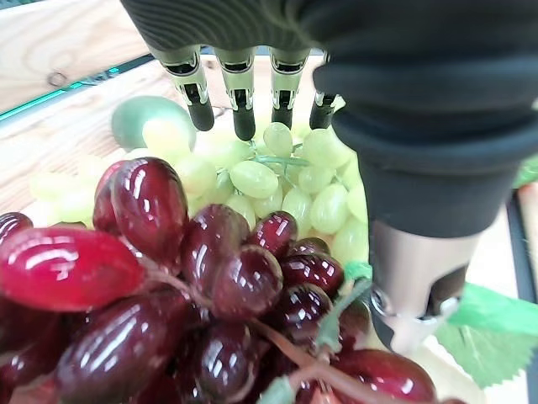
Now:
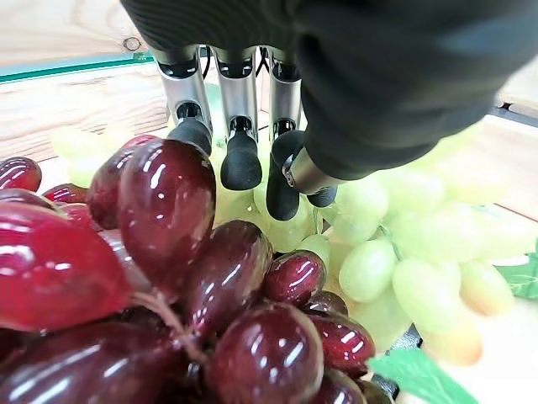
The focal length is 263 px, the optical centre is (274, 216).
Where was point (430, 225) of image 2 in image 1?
hidden
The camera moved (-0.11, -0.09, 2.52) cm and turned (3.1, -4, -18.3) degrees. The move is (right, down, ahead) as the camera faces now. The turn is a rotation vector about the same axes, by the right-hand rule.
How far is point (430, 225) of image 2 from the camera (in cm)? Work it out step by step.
Same point in image 1: hidden, so can't triangulate
Depth by eye ~ 13.7 cm
